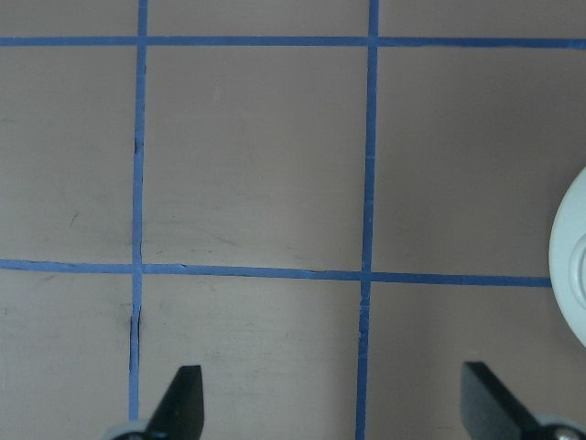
please estimate depth for the surface at column 114, row 30
No need to be exact. -> Roughly 447 mm
distance camera the surface at column 158, row 104
No need to be exact. -> Roughly 446 mm
the depth at the surface at column 330, row 45? No need to be exact. -> Roughly 434 mm
Q: distance between the surface at column 219, row 171 and the surface at column 330, row 45? No need to be exact. -> Roughly 174 mm
In this image, is the surface at column 44, row 251 over 300 mm away from the camera? Write 1 for yes and 0 for no. -> 1
For this image, determine the depth of the surface at column 571, row 147. No need to be exact. -> Roughly 421 mm
In three-dimensional space, how far apart are the surface at column 114, row 30 and the surface at column 571, row 147? No need to be exact. -> Roughly 485 mm
What's the range from the camera to the surface at column 219, row 171? No need to be exact. -> Roughly 443 mm
